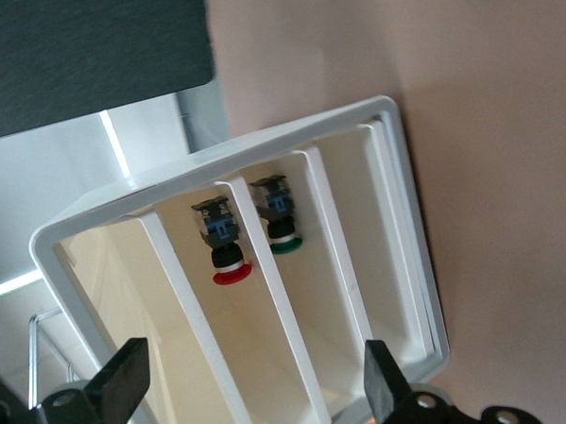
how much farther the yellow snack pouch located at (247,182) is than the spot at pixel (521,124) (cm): Not found
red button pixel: (228,246)
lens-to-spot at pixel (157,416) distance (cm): 27.9
